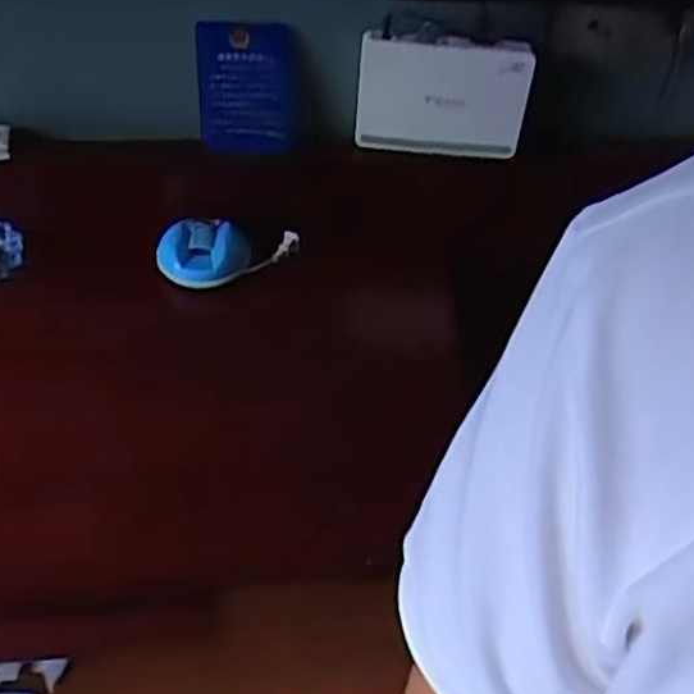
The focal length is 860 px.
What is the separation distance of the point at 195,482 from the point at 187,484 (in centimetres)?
1.2

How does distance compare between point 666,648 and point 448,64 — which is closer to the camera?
point 666,648

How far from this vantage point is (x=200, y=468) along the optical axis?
129.4 cm

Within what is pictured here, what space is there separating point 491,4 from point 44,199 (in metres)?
0.602

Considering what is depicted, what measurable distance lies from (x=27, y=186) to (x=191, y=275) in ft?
0.802

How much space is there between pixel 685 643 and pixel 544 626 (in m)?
0.091

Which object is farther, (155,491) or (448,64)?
(155,491)

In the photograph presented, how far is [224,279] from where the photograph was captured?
1.093 metres

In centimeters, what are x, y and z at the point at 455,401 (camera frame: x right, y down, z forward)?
(18.1, 9.1, 143.9)

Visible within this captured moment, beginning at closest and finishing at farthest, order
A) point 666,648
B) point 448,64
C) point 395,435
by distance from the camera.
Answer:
point 666,648 < point 448,64 < point 395,435

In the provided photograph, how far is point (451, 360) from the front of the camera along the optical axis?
55.54 inches

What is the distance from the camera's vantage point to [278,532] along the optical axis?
1396 millimetres

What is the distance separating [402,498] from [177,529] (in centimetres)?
38.8

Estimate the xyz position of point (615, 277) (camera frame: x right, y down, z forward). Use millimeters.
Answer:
(78, -20, 253)

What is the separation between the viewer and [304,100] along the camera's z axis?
3.727 feet

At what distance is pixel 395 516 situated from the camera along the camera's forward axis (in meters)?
1.475

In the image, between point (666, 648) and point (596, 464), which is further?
point (596, 464)

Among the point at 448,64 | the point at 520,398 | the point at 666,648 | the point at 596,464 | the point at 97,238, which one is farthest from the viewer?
the point at 97,238

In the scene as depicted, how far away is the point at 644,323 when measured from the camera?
0.795 feet

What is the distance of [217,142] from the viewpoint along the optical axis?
1.098m

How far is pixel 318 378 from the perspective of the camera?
51.62 inches

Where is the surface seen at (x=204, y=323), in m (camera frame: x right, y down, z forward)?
(-0.191, -0.032, 1.154)

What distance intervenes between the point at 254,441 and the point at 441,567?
98.8 centimetres
